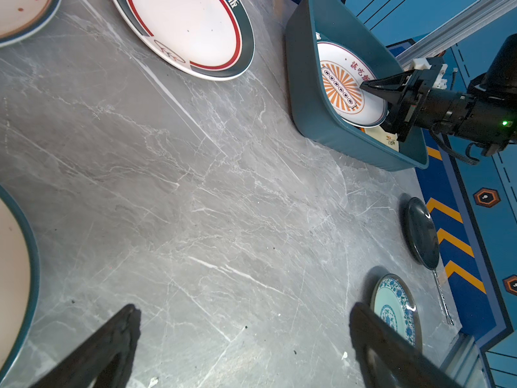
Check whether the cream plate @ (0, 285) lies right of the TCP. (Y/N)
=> N
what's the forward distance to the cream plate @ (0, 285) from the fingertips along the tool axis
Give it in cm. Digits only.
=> 3.5
